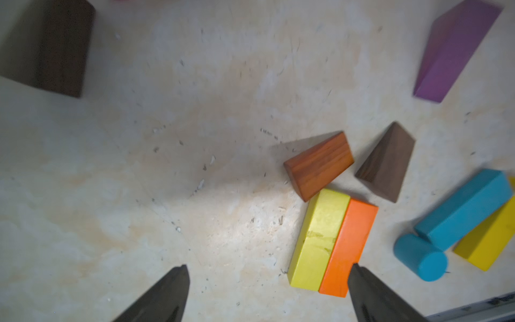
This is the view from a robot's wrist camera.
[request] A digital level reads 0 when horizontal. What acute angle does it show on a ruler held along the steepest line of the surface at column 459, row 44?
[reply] About 17 deg
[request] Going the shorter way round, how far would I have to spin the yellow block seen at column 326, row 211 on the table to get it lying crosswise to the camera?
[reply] About 73 deg
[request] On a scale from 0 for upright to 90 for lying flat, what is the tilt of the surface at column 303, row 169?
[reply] About 74 deg
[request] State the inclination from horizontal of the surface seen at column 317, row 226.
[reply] About 2 deg
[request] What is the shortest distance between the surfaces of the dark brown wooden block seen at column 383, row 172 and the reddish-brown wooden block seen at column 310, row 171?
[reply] About 0.012 m
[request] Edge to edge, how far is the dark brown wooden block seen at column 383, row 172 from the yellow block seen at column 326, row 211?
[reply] About 0.016 m
